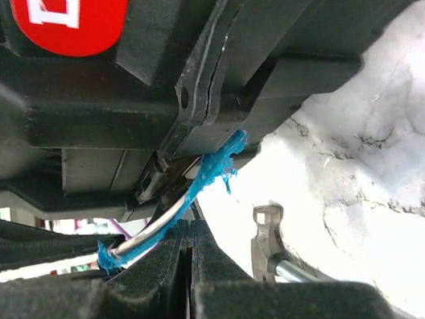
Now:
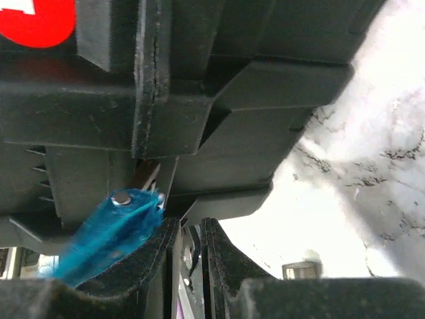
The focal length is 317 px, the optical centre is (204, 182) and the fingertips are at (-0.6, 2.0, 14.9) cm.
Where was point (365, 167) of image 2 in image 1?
[338, 143]
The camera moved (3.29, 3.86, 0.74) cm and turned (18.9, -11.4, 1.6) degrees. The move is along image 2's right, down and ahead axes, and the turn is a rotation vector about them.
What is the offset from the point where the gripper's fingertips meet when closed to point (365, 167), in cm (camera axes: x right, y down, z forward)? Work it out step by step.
In image 1: (338, 143)
Lens distortion: small
Corrected for the turn = (338, 143) rotated by (-18.9, 11.4, -1.6) degrees = (423, 245)
Shift in y = 245 - 167 = 78 px
Pixels from centre = 245 - 182 = 63 px
Depth = (focal length × move down - pixels from centre × move ahead) / shift = (317 × 3.86 - 63 × 0.74) / 78 = (1223.62 - 46.62) / 78 = 1177 / 78 = 15.1 cm
Right of the camera = (x - centre x) × depth / focal length = (365 - 204) × 15.1 / 317 = 7.7 cm
Down from the camera = (y - centre y) × depth / focal length = (167 - 182) × 15.1 / 317 = -0.7 cm
Offset = (right, down, depth) - fingertips = (7.7, -0.7, 15.1) - (-0.6, 2.0, 14.9) = (8.3, -2.7, 0.2) cm
Between the fingers? no
